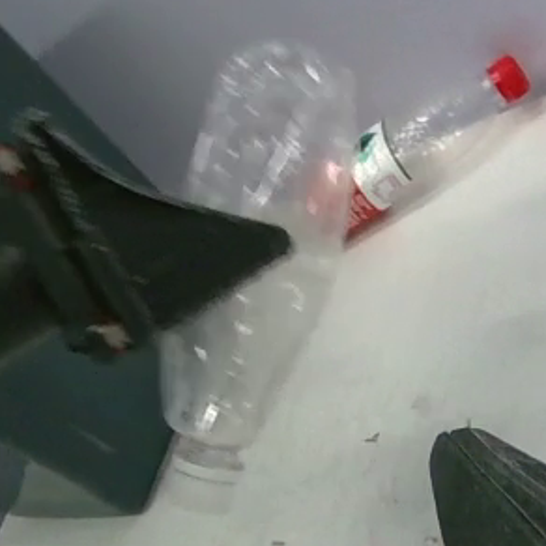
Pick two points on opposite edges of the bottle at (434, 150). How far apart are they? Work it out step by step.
Actual size ≈ 5.4 cm
Opposite edges: (414, 113), (448, 175)
Apparent size = √((448 - 414)² + (175 - 113)²) = 71 px
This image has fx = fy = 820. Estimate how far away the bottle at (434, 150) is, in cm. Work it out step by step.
Distance = focal length × actual size / apparent size = 820 × 5.4 / 71 = 62.4 cm
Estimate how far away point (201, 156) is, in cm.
37.9
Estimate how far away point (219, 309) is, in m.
0.35
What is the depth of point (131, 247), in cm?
32.5
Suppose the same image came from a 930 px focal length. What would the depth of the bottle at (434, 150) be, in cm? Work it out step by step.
Distance = focal length × actual size / apparent size = 930 × 5.4 / 71 = 70.7 cm
